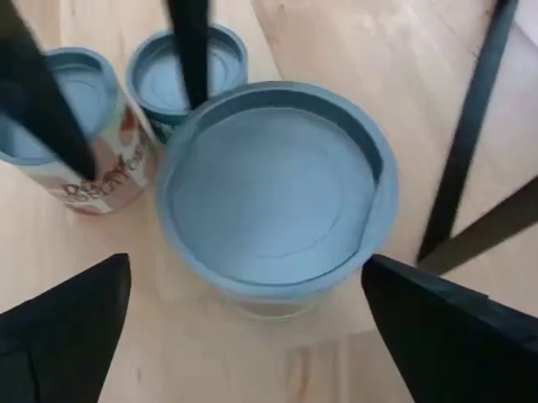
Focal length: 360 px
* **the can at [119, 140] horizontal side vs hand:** Left.
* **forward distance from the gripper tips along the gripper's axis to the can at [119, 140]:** 7.1 centimetres.
